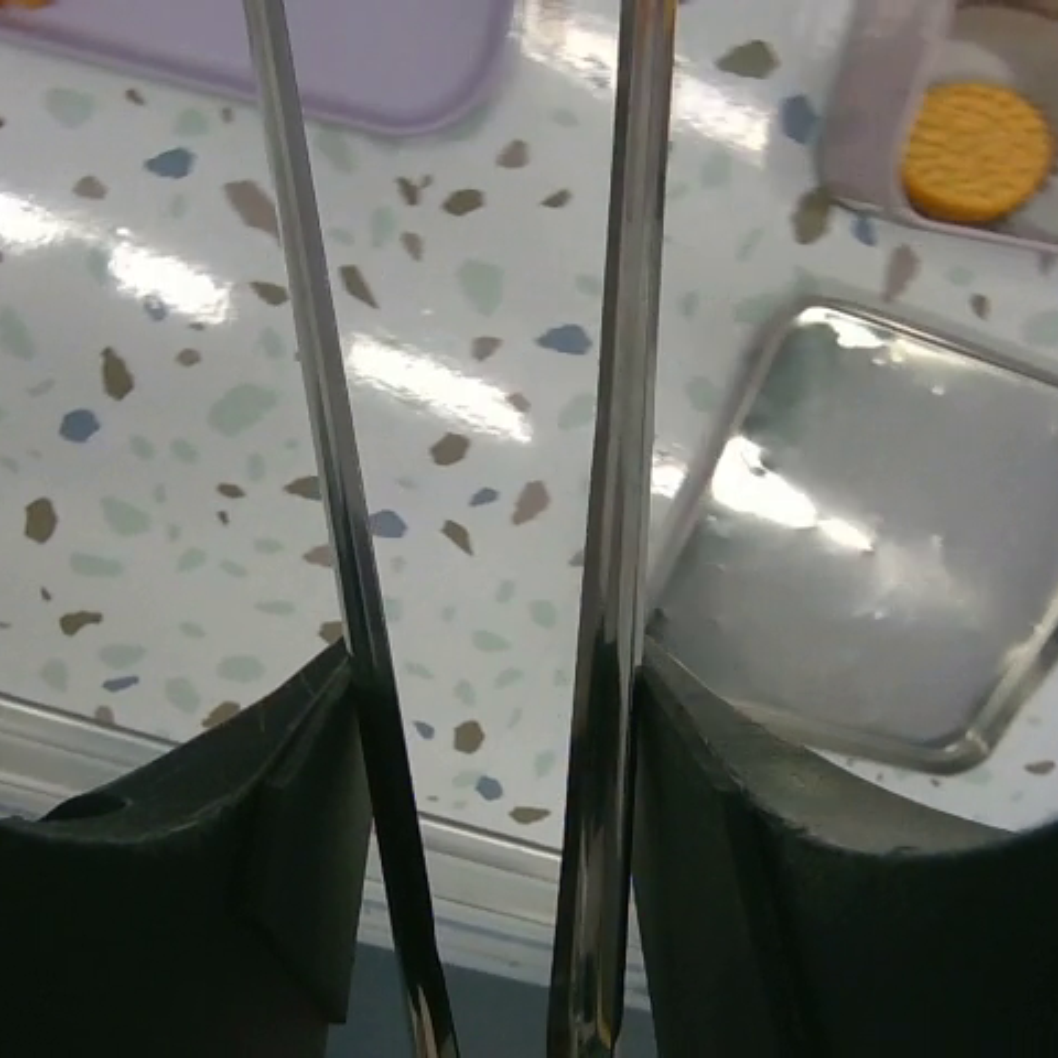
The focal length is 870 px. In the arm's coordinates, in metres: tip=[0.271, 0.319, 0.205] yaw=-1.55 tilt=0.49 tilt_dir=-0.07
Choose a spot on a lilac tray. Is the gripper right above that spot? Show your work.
Lilac tray: pixel (395, 67)
Going straight down, the gripper lands at: (479, 395)
Gap right in the picture ≈ -0.025 m
Gap up in the picture ≈ 0.110 m
Picture right, in the arm's axes = (cos(yaw), sin(yaw)) = (cos(-1.55), sin(-1.55)) = (0.021, -1.000)
Picture up, in the arm's axes = (-sin(yaw), cos(yaw)) = (1.000, 0.021)
Move = gap right × picture right + gap up × picture up = -0.025 × (0.021, -1.000) + 0.110 × (1.000, 0.021) = (0.109, 0.027) m
New position = tip + move = (0.271, 0.319) + (0.109, 0.027) = (0.380, 0.346) m
Length of the move = √(0.109² + 0.027²) = 0.112 m
Lined up (within 0.02 m)? 0.112 ≥ 0.02, so no
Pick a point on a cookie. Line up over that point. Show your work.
Cookie: pixel (979, 153)
Going straight down, the gripper lands at: (479, 395)
Gap right in the picture ≈ 0.157 m
Gap up in the picture ≈ 0.083 m
Picture right, in the arm's axes = (cos(yaw), sin(yaw)) = (cos(-1.55), sin(-1.55)) = (0.021, -1.000)
Picture up, in the arm's axes = (-sin(yaw), cos(yaw)) = (1.000, 0.021)
Move = gap right × picture right + gap up × picture up = 0.157 × (0.021, -1.000) + 0.083 × (1.000, 0.021) = (0.086, -0.155) m
New position = tip + move = (0.271, 0.319) + (0.086, -0.155) = (0.357, 0.164) m
Length of the move = √(0.086² + (-0.155)²) = 0.177 m
Already lined up (within 0.02 m)? 0.177 ≥ 0.02, so no
